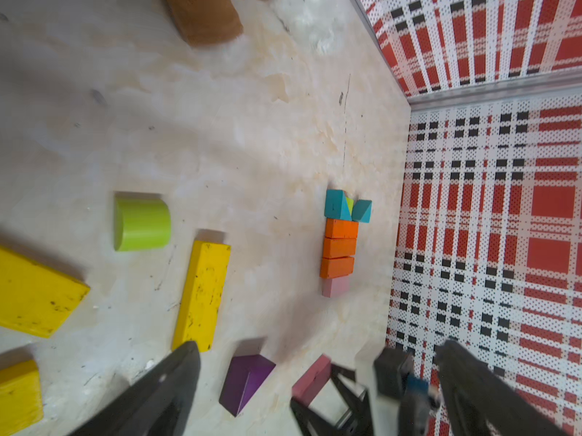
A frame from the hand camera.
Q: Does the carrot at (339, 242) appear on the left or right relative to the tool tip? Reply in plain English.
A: That's right.
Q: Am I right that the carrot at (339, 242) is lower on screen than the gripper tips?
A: No.
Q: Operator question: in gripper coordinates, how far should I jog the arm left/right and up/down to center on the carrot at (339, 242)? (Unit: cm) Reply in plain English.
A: Go 3.5 cm right and 12.6 cm down.
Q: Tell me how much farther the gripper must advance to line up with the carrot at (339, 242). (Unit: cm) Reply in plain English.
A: Around 27.3 cm forward.
